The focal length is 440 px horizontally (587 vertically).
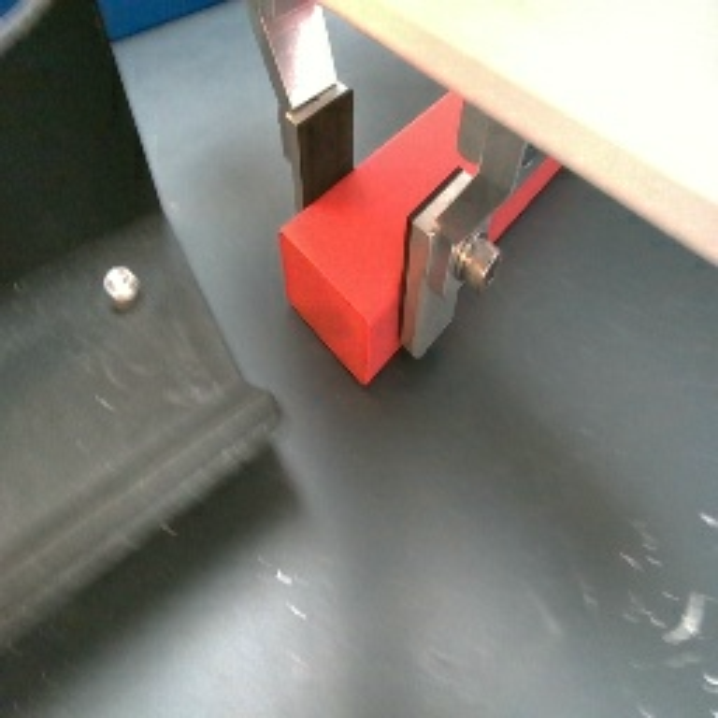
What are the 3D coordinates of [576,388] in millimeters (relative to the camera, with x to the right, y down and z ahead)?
(74, 7, 143)

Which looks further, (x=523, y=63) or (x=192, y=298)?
(x=192, y=298)

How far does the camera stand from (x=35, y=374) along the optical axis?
0.133m

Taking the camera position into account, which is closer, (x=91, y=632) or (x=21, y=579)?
(x=21, y=579)

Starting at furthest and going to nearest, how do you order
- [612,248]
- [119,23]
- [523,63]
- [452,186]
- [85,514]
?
[119,23]
[612,248]
[452,186]
[85,514]
[523,63]

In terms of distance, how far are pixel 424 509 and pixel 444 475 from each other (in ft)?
0.033

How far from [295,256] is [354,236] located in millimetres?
18

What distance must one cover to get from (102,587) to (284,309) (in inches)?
3.24

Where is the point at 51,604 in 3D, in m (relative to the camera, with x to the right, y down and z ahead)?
(-0.077, 0.047, 0.111)

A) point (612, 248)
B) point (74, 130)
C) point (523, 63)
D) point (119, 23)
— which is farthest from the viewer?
point (119, 23)

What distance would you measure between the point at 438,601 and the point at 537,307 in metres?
0.088

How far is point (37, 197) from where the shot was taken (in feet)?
0.452

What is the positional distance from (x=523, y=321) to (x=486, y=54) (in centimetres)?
10.2

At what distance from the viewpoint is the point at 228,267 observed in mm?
163

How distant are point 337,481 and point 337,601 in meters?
0.025

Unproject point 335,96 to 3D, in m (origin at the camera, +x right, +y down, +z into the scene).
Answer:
(-0.005, -0.058, 0.128)

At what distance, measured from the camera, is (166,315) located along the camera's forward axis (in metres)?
0.143

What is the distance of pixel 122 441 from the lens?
0.124 metres

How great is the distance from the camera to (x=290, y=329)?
15.1cm

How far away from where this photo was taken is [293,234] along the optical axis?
132 mm

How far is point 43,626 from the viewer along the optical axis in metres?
0.109

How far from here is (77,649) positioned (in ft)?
0.352
